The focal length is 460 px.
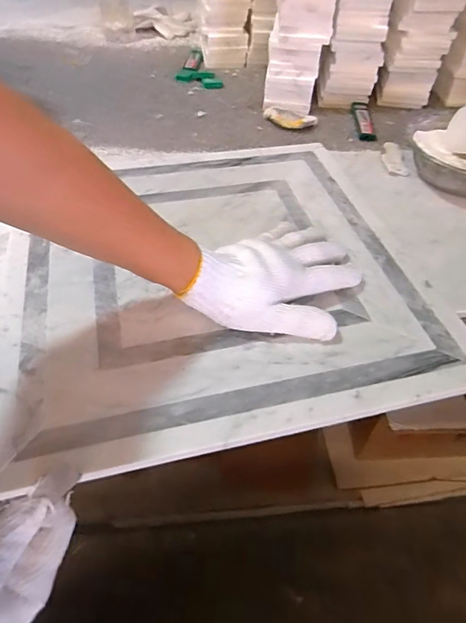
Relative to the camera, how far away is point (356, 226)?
506mm

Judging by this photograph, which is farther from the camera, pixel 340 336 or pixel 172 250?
pixel 340 336

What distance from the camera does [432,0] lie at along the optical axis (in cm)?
64.7

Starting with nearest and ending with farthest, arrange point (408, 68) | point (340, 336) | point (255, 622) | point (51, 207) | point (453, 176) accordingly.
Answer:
point (51, 207), point (340, 336), point (453, 176), point (408, 68), point (255, 622)

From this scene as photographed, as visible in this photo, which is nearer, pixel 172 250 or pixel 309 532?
pixel 172 250

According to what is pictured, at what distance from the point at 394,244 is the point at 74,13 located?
0.93 m

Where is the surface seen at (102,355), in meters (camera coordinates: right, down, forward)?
(-0.106, 0.035, 0.375)

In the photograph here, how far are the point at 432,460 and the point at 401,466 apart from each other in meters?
0.07

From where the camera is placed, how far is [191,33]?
97.3 cm

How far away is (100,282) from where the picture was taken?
0.43m

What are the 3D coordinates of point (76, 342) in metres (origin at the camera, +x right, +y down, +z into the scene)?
(-0.130, 0.025, 0.383)

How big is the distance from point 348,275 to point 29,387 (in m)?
0.29

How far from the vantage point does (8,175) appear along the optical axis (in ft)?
0.86

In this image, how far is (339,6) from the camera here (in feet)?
2.09

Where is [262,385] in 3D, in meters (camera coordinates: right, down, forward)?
(0.023, 0.057, 0.364)

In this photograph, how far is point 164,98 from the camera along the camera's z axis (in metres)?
0.76

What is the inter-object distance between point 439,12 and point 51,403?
74.6cm

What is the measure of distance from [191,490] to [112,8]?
40.79 inches

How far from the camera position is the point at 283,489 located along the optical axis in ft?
3.15

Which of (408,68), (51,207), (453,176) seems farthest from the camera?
(408,68)

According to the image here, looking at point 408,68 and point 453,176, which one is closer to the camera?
point 453,176

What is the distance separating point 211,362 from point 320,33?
539mm

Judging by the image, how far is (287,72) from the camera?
0.69m
